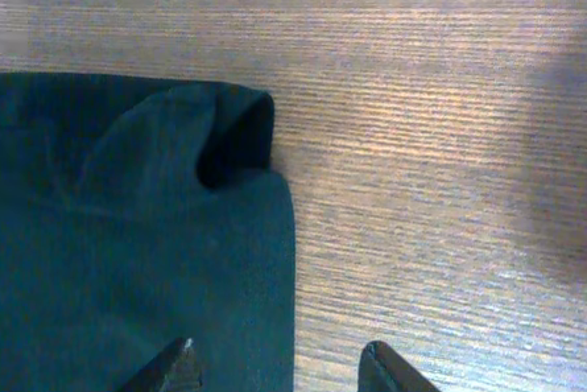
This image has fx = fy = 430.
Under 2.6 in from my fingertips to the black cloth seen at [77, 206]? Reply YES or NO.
NO
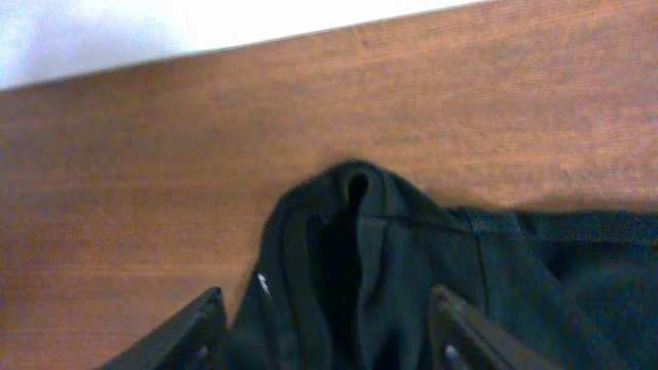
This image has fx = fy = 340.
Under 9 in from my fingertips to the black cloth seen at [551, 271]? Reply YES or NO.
YES
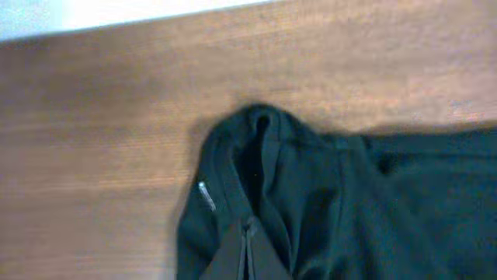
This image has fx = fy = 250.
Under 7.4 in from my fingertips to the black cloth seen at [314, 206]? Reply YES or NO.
YES
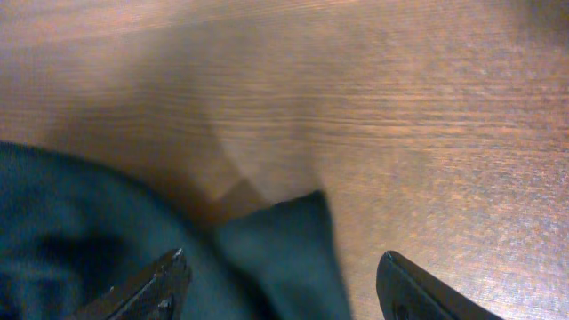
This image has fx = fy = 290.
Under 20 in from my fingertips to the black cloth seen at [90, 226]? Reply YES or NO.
YES
